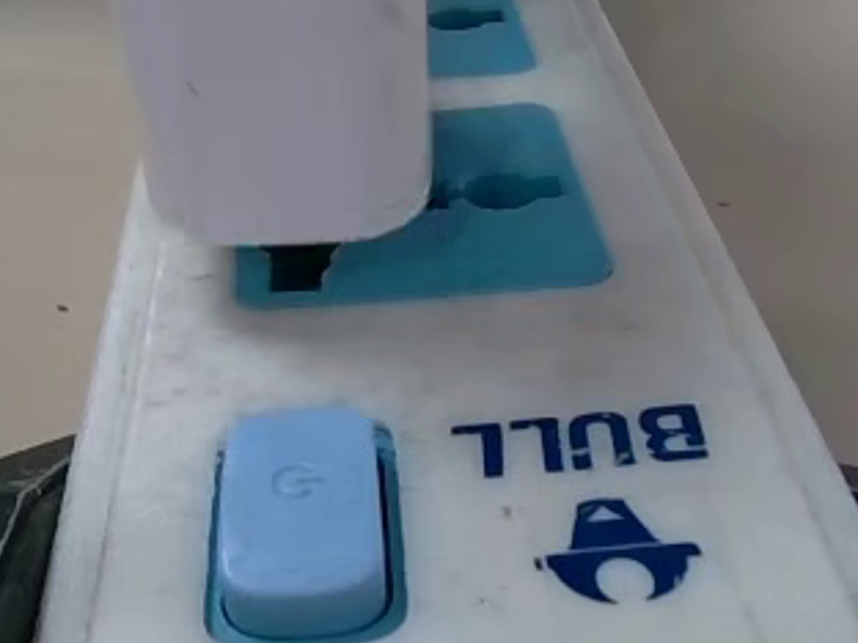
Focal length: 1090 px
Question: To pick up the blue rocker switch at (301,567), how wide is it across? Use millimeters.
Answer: 11 millimeters.

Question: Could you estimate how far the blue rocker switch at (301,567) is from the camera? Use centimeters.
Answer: 6.6 centimeters.

